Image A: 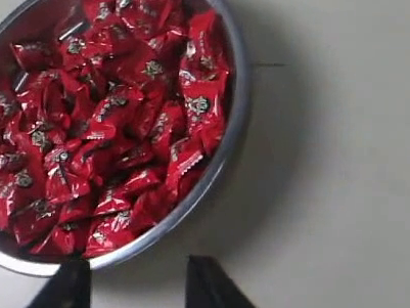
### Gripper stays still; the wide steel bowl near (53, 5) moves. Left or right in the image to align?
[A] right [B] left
A

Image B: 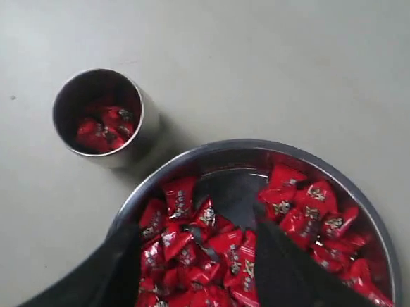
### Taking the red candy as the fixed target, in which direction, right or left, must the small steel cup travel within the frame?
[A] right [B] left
A

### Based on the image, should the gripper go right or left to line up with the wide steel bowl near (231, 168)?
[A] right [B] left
A

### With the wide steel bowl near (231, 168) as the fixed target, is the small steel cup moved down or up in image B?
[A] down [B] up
A

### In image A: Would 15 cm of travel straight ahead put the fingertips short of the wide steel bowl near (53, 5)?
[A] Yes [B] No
A

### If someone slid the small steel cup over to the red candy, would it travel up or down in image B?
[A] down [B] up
A

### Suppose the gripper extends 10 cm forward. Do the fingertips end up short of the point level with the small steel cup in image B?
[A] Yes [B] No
A

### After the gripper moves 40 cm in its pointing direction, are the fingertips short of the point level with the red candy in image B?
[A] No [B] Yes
A

